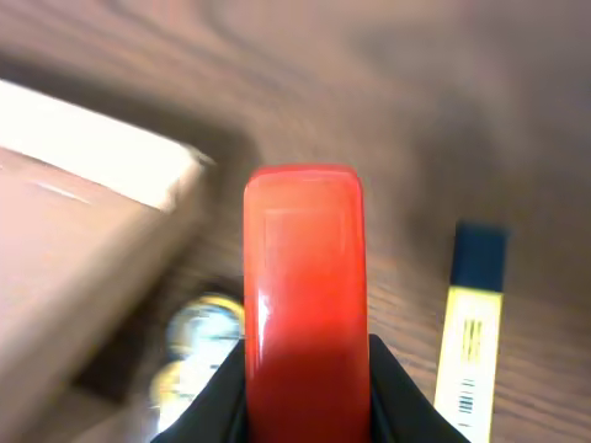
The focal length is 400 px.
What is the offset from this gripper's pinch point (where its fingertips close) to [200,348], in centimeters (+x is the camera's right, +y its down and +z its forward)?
(-5.1, 2.9, 10.6)

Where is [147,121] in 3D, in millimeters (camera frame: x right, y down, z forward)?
(-88, -60, 241)

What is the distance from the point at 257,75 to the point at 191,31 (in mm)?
53

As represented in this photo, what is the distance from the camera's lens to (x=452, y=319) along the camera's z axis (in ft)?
0.61

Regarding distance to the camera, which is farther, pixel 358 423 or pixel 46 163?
pixel 46 163

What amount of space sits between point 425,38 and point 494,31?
0.04 m

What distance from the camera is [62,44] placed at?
0.26m

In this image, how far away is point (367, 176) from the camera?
0.720 feet

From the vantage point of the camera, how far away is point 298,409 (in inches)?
2.44

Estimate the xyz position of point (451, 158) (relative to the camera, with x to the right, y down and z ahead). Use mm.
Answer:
(86, -35, 215)

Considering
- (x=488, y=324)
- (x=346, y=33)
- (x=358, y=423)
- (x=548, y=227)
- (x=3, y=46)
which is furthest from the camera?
(x=3, y=46)

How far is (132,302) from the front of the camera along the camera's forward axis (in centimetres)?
22.2

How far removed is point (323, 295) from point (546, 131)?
20.9cm

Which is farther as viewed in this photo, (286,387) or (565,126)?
(565,126)

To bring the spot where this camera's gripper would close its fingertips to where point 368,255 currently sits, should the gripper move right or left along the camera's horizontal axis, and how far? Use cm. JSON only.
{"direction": "right", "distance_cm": 3.5}

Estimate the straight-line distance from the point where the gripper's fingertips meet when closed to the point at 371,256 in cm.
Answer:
12.3

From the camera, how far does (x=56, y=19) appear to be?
0.856 ft

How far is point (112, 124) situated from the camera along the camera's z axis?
20.1 centimetres

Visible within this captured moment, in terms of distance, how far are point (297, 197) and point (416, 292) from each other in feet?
0.53

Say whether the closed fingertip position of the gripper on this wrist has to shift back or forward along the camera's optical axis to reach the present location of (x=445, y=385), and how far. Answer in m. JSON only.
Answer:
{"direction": "forward", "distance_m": 0.088}

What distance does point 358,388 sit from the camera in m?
0.06

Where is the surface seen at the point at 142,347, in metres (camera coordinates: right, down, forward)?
(-0.082, 0.068, 0.218)

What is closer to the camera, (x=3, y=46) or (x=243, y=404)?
(x=243, y=404)

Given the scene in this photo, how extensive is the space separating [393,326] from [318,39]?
0.17m

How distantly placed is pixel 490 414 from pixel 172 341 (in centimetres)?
15.6

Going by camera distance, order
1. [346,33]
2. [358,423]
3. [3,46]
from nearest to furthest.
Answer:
[358,423], [346,33], [3,46]

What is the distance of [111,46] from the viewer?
9.94 inches
